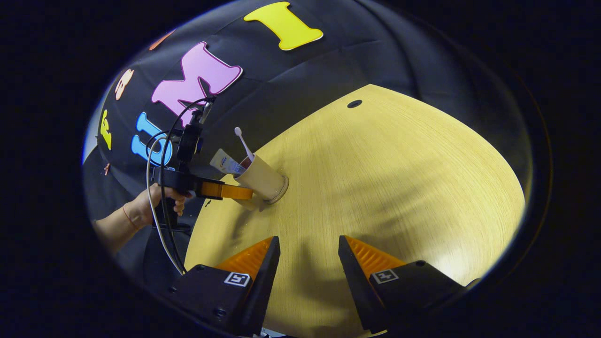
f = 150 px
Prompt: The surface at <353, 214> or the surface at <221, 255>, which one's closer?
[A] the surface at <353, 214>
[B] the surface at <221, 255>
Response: A

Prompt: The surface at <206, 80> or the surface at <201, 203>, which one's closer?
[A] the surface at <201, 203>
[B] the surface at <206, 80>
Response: B

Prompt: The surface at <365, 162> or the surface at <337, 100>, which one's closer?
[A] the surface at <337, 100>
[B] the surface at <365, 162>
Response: B

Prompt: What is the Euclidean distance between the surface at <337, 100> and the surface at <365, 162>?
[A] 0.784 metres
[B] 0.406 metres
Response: B

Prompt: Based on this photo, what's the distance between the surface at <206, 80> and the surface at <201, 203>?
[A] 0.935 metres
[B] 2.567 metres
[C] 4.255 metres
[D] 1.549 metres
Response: A

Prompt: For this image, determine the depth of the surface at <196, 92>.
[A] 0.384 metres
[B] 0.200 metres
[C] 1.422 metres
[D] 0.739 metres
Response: A

